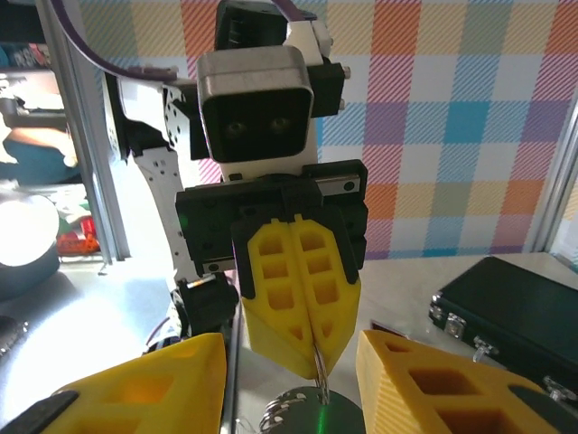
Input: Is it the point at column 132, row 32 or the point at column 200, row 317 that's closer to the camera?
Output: The point at column 200, row 317
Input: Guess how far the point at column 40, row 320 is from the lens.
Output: 62.6 centimeters
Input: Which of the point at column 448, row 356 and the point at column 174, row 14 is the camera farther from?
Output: The point at column 174, row 14
